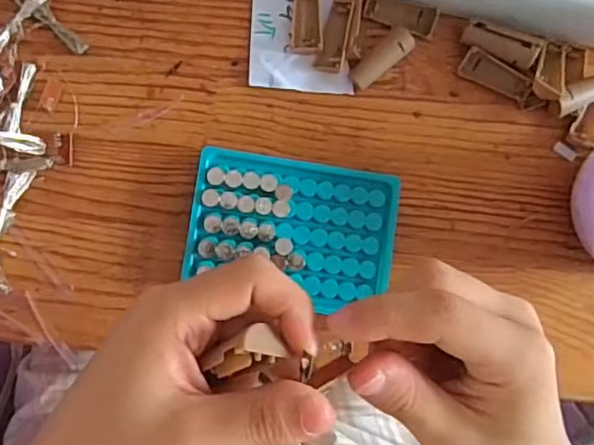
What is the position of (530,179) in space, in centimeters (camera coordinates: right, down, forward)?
(16.3, -3.1, 43.4)

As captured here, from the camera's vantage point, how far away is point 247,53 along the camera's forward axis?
0.411 meters

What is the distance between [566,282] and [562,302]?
1.4 cm

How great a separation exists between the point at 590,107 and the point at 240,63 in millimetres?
246

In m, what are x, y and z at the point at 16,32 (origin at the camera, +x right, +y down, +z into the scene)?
(-0.182, -0.124, 0.379)

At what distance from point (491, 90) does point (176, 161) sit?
0.225 meters

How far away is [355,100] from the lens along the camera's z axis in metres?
0.418

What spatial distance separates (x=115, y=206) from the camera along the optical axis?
0.401 meters

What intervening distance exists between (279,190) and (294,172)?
0.058 feet

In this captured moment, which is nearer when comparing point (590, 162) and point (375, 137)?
point (590, 162)

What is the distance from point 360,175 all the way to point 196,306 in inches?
8.79

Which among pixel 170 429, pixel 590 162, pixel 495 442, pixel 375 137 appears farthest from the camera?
pixel 375 137

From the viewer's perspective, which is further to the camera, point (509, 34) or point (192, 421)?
point (509, 34)

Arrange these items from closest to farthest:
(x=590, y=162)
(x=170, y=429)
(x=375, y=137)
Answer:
(x=170, y=429), (x=590, y=162), (x=375, y=137)

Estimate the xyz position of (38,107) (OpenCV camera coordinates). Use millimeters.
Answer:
(-171, -76, 389)

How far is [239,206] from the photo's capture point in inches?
15.34

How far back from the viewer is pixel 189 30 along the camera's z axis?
1.341ft

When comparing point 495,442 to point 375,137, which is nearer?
point 495,442

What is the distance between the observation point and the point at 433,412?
21.8 cm

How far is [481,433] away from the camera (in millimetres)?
219

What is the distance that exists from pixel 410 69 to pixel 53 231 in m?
0.268

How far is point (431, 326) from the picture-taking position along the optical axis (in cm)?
20.3

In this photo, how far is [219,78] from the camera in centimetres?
40.9
